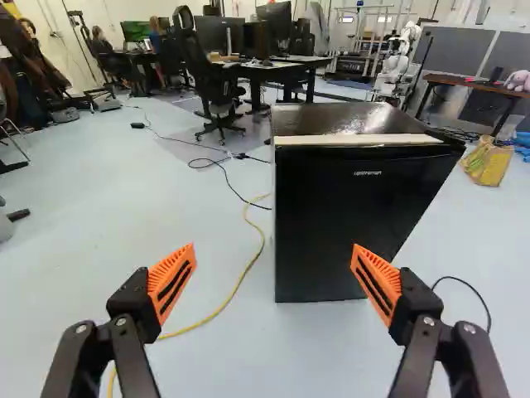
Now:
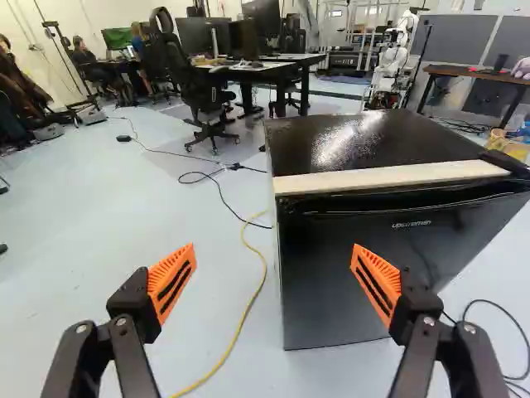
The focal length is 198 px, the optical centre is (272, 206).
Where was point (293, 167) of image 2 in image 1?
[289, 133]
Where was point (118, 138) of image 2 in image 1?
[131, 124]
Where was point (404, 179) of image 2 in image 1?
[365, 142]
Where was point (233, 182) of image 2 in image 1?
[239, 170]
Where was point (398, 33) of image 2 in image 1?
[400, 42]
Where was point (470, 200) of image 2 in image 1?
[410, 159]
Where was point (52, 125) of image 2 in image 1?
[70, 109]
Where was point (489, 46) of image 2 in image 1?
[486, 58]
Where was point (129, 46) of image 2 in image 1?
[146, 39]
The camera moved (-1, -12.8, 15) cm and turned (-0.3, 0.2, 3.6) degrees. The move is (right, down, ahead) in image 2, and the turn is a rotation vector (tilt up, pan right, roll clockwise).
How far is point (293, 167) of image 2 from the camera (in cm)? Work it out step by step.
In image 1: (289, 133)
Lens distortion: small
Without the rotation = (289, 133) rotated by (0.3, -0.2, -3.6) degrees = (284, 131)
Shift in y = 131 - 167 = -36 px
Pixels from centre = 131 - 206 = -75 px
Depth = (focal length * move down - pixels from centre * move ahead) / shift = (198 * (-12.8) - (-75) * 15) / (-36) = (-2534.4 - (-1125)) / (-36) = -1409.4 / (-36) = 39.2 cm
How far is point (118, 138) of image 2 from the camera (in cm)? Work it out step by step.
In image 1: (131, 124)
Lens distortion: small
Without the rotation = (131, 124) rotated by (0.3, -0.2, -3.6) degrees = (125, 132)
Shift in x = 125 - 118 = 7 px, too small to triangulate
Depth ≈ 265.4 cm
